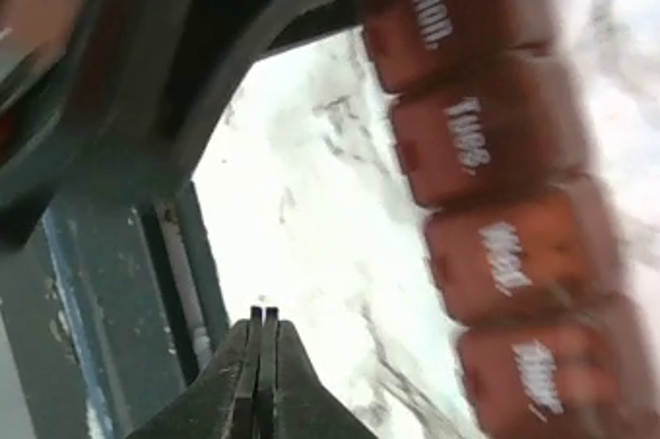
- the dark red-brown pill strip seen at x=538, y=253 breadth (metres): 0.025
- the dark red-brown pill strip seen at x=538, y=253 major axis length (metres): 0.041
